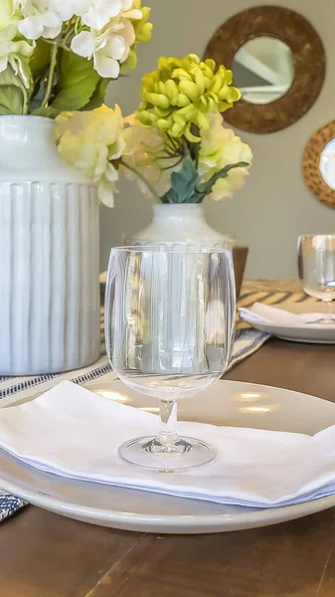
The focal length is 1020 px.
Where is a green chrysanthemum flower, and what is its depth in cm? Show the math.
Position in the image: (185, 96)
Endpoints: (136, 112), (232, 79)
Size in the image = sqrt((232 - 136)^2 + (112 - 79)^2) = 102 px
True size ≈ 12.7 cm
Depth = focal length * true size / size in the image = 1020 * 12.7 / 102 = 127.0 cm
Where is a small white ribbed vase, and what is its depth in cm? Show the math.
Position in the image: (181, 228)
Endpoints: (133, 235), (233, 237)
Size in the image = sqrt((233 - 133)^2 + (237 - 235)^2) = 100 px
True size ≈ 12.9 cm
Depth = focal length * true size / size in the image = 1020 * 12.9 / 100 = 131.6 cm
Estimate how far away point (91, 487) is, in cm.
83.5
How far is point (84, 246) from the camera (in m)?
1.153
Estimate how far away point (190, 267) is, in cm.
87.4
